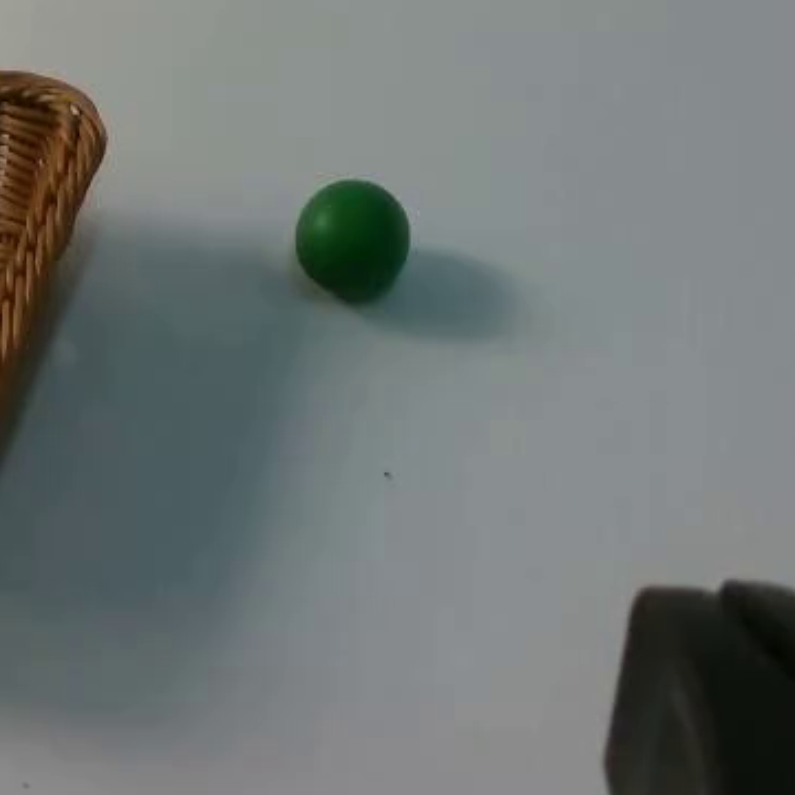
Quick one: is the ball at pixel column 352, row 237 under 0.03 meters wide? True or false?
false
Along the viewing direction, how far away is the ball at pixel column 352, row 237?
49.7 centimeters
